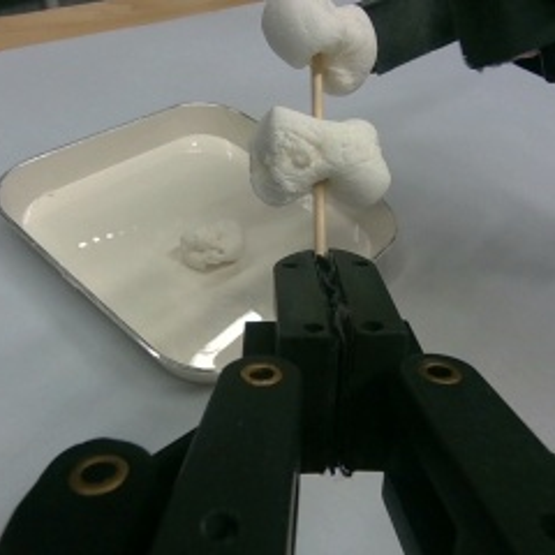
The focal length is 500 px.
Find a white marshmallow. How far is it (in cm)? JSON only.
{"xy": [213, 243], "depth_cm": 22.9}
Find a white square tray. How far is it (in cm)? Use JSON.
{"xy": [105, 200], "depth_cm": 25.4}
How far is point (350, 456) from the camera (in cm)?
8.3
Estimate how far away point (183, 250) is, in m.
0.234
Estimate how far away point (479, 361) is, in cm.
22.7
